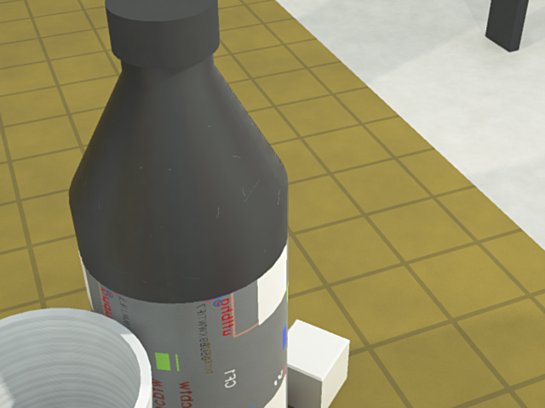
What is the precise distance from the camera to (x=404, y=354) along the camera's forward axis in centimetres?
36.3

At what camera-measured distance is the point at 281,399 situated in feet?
0.929

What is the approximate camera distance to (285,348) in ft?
0.900

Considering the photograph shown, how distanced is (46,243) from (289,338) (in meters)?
0.170

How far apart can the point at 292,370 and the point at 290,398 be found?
1.9 cm

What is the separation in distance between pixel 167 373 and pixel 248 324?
0.101 feet

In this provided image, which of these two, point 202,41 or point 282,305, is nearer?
point 202,41

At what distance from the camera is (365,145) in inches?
20.14

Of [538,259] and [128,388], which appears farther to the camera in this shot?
[538,259]

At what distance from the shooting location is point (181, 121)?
0.680 ft

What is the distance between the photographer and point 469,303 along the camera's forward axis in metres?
0.391

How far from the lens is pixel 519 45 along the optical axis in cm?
220.5

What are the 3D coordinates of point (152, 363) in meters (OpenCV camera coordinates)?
(-0.038, 0.051, 0.241)

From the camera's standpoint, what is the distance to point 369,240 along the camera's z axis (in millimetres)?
431

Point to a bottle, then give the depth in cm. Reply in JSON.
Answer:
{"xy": [186, 215], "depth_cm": 21.1}

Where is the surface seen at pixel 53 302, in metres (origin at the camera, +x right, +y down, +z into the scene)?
(-0.113, 0.051, 0.393)

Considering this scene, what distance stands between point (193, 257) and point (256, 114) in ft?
1.121
